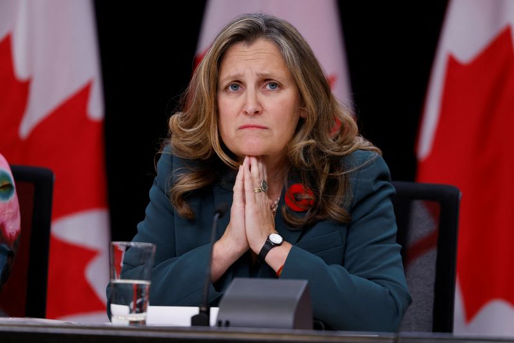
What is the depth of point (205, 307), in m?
5.539
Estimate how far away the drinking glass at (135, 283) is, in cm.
549.3
